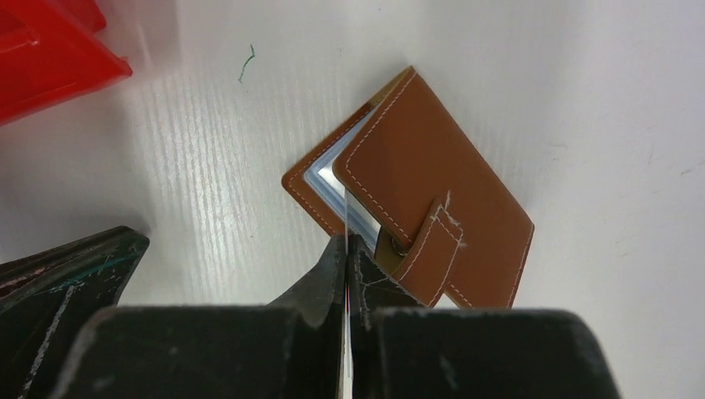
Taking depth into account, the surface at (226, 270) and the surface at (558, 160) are 19 centimetres apart.
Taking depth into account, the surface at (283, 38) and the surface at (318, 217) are 9 centimetres apart.
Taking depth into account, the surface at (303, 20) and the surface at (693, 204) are 24 centimetres apart.
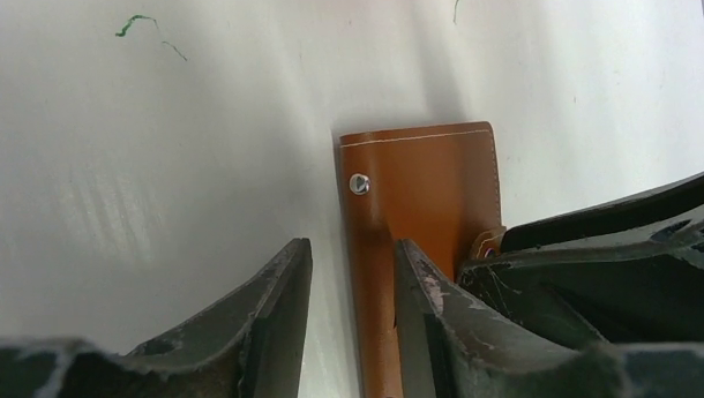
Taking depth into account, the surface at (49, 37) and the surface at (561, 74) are 23 centimetres apart.
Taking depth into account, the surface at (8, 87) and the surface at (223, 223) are 6 centimetres apart.
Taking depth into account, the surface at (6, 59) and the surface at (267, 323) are 8 centimetres apart.
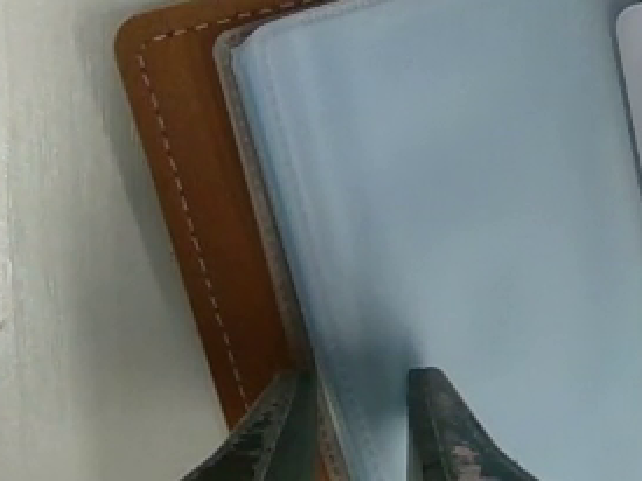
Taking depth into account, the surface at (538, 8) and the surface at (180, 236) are 6 centimetres apart.
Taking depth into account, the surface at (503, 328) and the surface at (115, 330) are 6 centimetres apart.
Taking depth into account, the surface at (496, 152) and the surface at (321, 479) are 6 centimetres apart.
